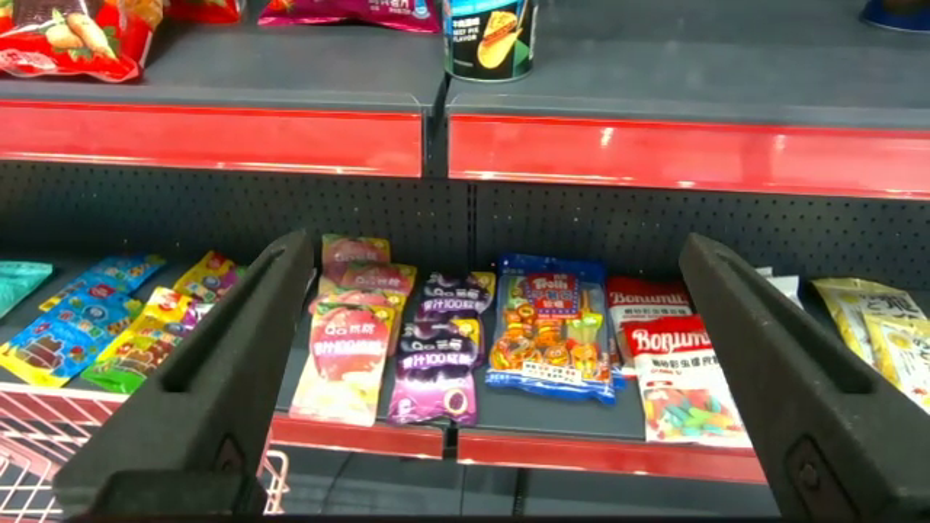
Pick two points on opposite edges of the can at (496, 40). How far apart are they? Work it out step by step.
Physical size ≈ 6.1 cm
Opposite edges: (445, 40), (534, 40)
Size in pixels = 534 − 445 = 89 px
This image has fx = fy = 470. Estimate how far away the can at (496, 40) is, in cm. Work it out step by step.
Depth = focal length × physical size ÷ size in pixels = 470 × 6.1 ÷ 89 = 32.2 cm
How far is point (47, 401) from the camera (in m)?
0.40
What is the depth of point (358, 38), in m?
0.40
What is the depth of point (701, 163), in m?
0.28
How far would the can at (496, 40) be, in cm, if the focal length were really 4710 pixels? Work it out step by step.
Depth = focal length × physical size ÷ size in pixels = 4710 × 6.1 ÷ 89 = 322.8 cm
